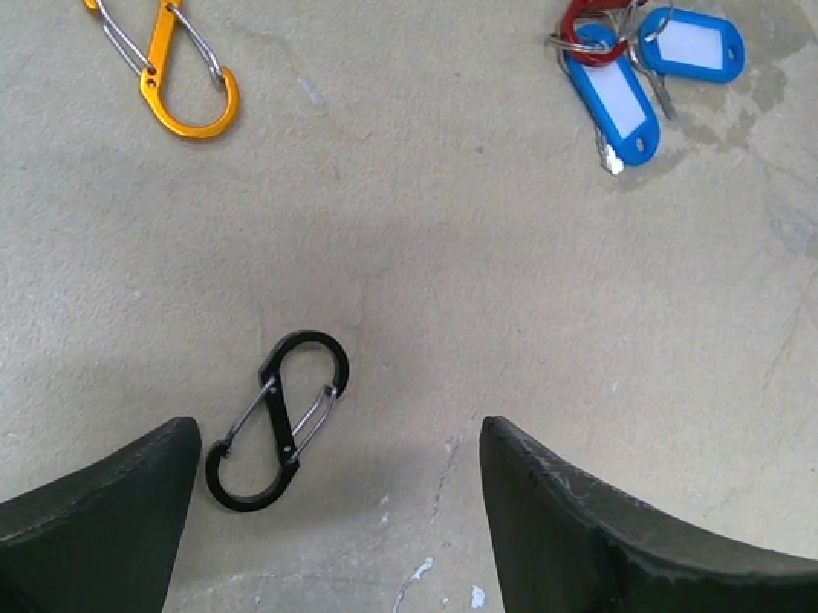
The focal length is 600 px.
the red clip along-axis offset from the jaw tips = 11.8 centimetres
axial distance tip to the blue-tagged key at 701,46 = 13.0 centimetres
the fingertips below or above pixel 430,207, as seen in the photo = below
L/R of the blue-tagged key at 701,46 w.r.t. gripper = right
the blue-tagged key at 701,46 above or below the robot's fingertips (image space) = above
